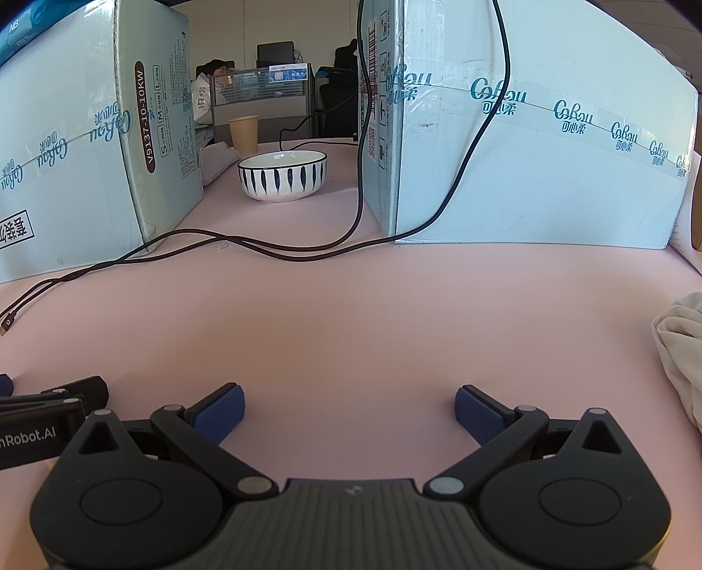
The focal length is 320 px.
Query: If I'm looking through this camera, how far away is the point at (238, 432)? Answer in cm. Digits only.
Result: 13.6
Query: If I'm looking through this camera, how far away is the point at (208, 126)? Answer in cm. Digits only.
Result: 177.4
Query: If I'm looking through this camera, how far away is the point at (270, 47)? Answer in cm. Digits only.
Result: 251.1
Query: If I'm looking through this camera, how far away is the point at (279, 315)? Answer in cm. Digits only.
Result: 20.4
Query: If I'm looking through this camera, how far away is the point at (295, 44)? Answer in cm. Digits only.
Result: 264.3
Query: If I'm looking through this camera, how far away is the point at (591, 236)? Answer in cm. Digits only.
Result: 29.6
